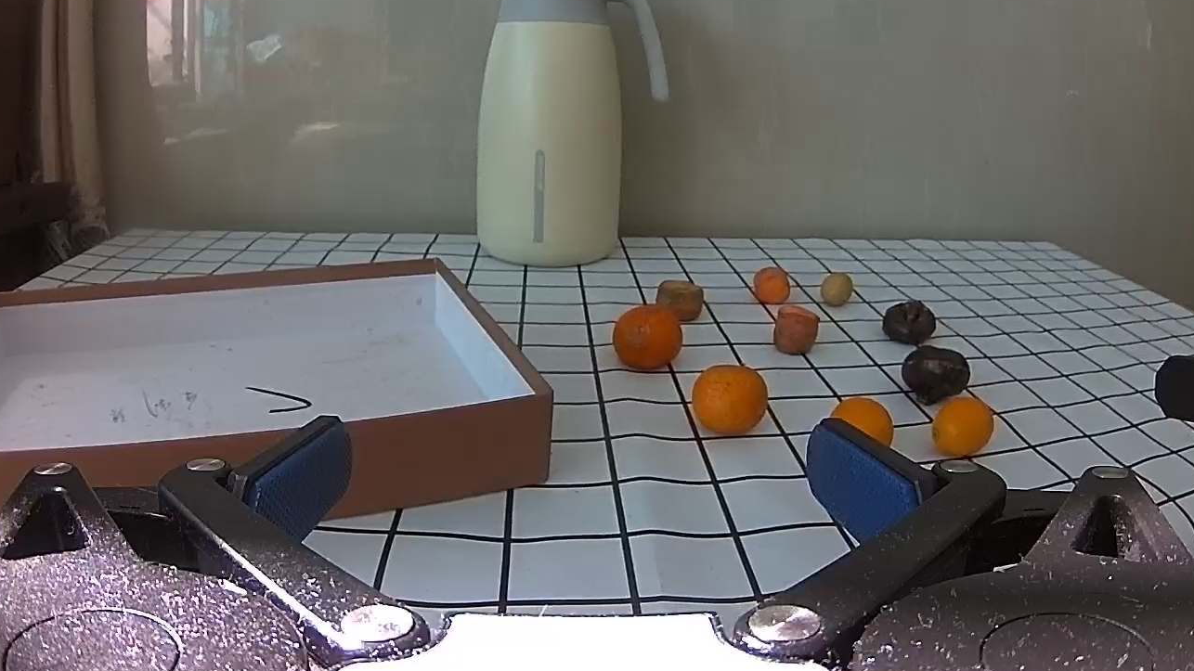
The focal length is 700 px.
Input: Suppose the cream thermos jug is to be moved into the orange at (x=729, y=395)'s column of the photo. Is the needed shift toward the left?
Output: No
Input: If this photo were rotated 90 degrees clockwise, would the cream thermos jug end up below or above the orange at (x=729, y=395)?
Output: Above
Input: First claim: the orange at (x=729, y=395) is nearer the camera than the cream thermos jug. Second claim: the cream thermos jug is nearer the camera than the orange at (x=729, y=395). Which is false, the first claim or the second claim?
Output: The second claim
Input: Suppose a fan blew on the box at (x=125, y=383) from the side that faces away from the centre of the picture. Which way would it get pushed, left or right?
Output: Right
Input: For an observer way out past the cream thermos jug and the orange at (x=729, y=395), facing the camera, which would be the background object, the orange at (x=729, y=395) or the cream thermos jug?
Output: The orange
